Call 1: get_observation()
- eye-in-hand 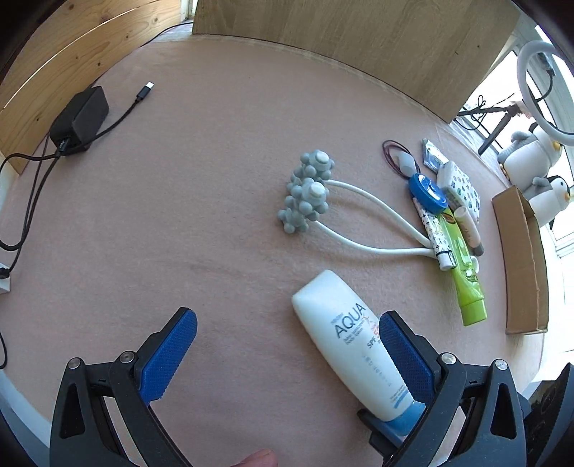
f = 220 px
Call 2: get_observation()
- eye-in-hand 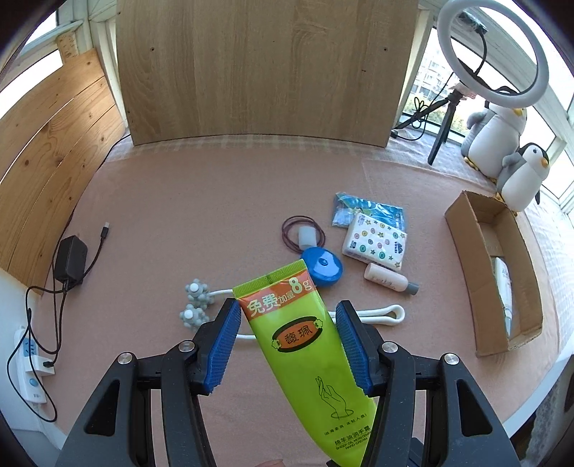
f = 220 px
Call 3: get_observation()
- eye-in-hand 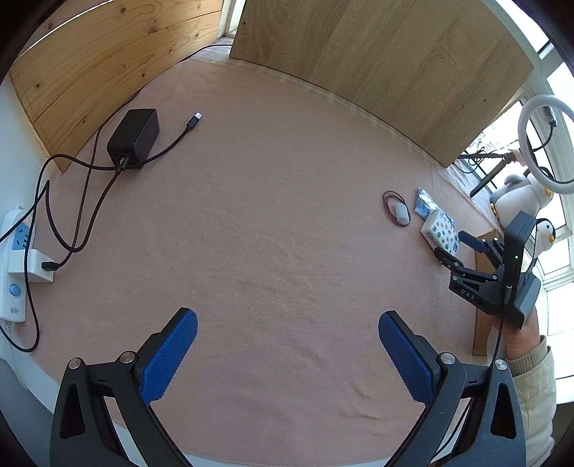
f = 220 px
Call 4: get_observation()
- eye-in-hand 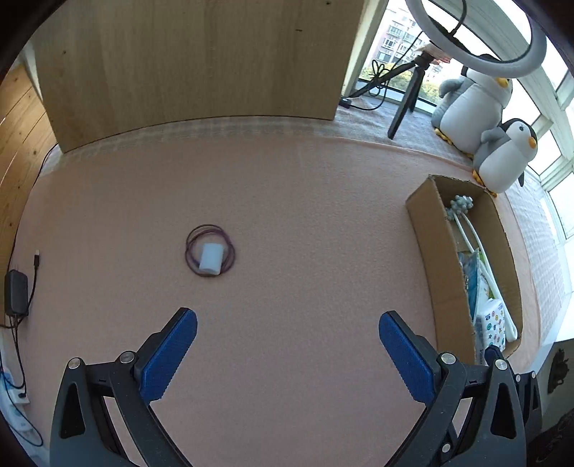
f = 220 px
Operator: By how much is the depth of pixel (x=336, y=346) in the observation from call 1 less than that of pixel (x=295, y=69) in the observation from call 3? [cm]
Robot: 21.8 centimeters
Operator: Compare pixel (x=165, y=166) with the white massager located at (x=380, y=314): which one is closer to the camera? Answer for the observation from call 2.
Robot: the white massager located at (x=380, y=314)
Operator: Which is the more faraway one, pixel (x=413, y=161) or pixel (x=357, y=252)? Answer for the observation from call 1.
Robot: pixel (x=413, y=161)
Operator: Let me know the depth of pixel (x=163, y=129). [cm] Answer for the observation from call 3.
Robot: 23.0 centimeters
